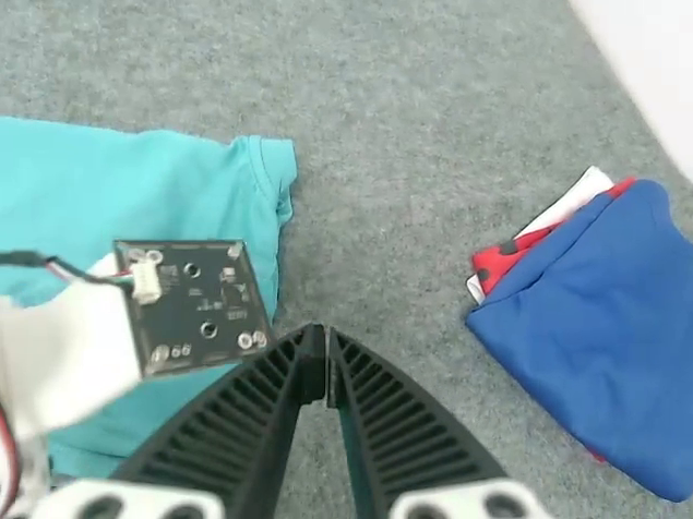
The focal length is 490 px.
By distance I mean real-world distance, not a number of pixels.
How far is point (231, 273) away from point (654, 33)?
0.53m

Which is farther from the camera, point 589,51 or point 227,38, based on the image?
point 589,51

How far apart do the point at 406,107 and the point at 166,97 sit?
0.18 metres

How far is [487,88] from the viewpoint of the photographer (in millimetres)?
438

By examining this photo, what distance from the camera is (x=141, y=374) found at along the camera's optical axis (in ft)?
0.40

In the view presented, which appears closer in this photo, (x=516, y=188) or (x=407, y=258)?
(x=407, y=258)

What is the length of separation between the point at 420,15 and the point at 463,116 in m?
0.12

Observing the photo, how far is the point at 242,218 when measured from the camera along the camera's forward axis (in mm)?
304

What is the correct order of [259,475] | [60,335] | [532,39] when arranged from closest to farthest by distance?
[259,475] < [60,335] < [532,39]

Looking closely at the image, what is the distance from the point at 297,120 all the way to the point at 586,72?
315mm

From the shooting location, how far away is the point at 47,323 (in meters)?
0.13

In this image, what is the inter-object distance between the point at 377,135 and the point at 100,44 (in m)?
0.21

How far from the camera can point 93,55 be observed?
34.7 centimetres

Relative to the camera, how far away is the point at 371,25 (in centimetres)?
43.8

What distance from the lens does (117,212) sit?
295 millimetres

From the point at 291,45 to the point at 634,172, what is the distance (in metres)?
0.32

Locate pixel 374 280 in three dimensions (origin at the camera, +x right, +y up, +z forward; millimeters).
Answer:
(18, -14, 319)

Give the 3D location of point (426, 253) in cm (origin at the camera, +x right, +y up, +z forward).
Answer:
(5.5, 0.4, 33.9)

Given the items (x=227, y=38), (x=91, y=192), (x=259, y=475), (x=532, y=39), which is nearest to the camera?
(x=259, y=475)

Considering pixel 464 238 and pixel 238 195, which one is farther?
pixel 464 238

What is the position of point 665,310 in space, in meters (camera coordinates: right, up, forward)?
(0.205, -0.033, 0.314)

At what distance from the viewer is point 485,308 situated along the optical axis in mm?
298

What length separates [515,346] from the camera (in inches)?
11.26
